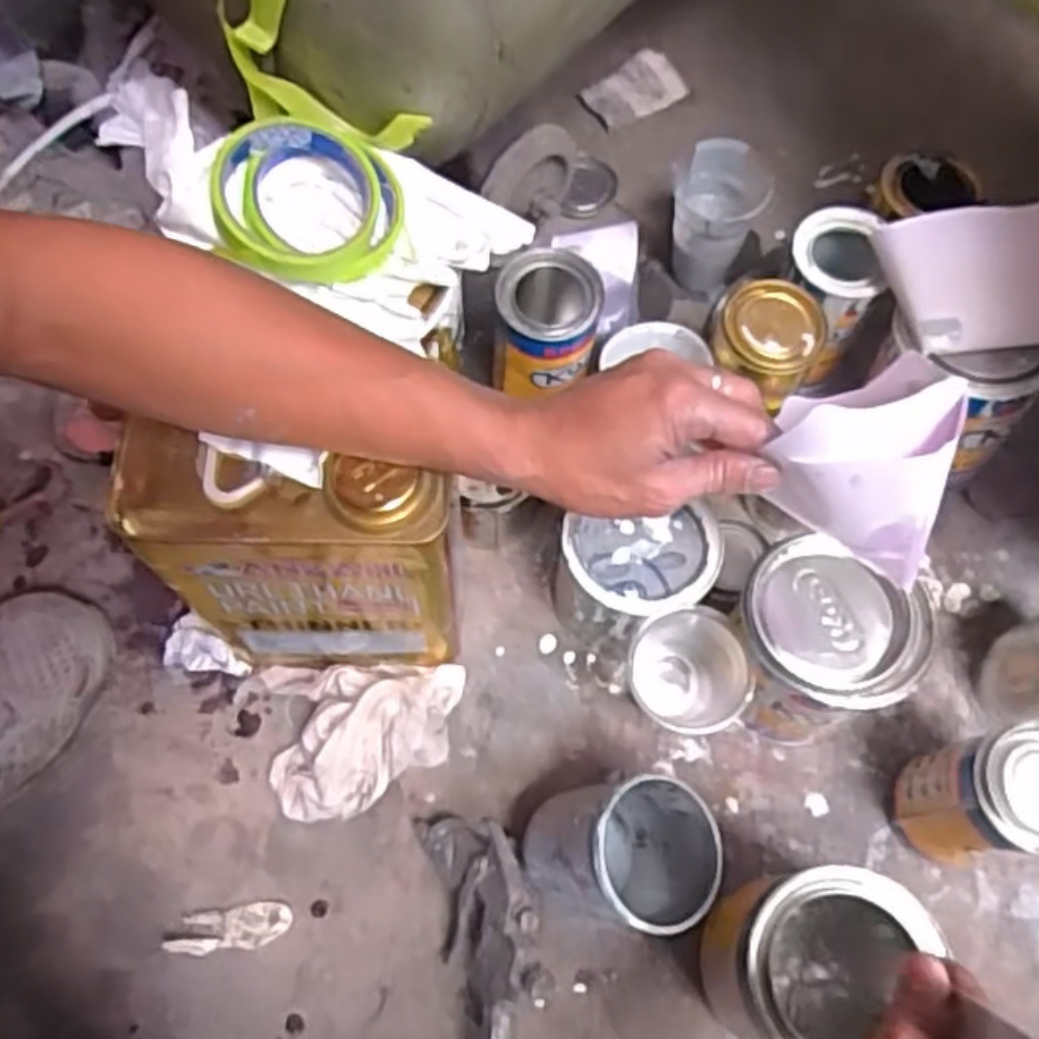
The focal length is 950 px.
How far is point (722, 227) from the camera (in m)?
0.735
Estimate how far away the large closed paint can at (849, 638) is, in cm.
61.5
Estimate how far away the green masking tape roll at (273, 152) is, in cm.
53.8
